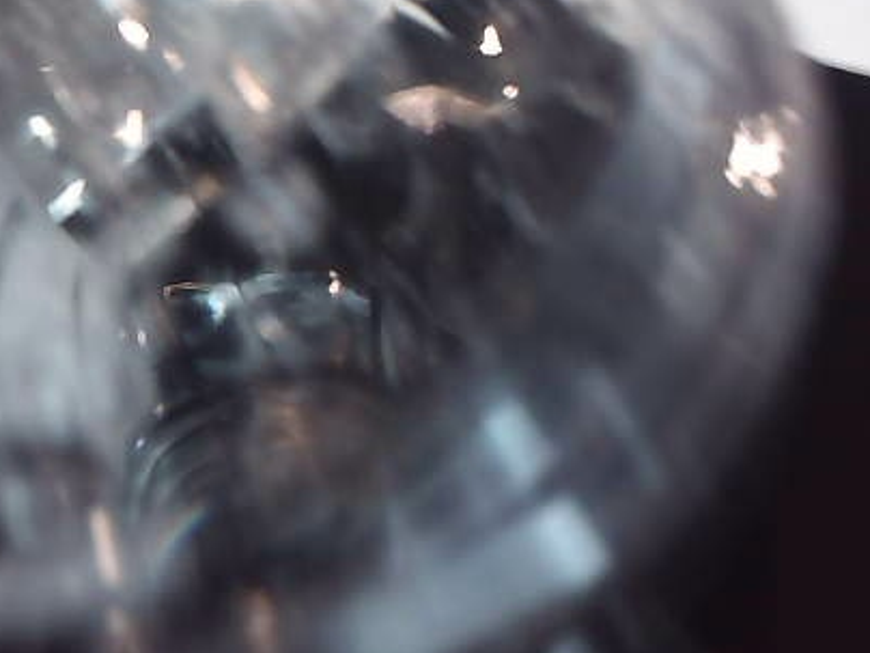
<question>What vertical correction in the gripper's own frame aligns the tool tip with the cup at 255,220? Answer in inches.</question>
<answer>You'd move 1.0 in down.</answer>
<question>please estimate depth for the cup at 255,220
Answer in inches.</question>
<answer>The depth is 7.8 in.</answer>
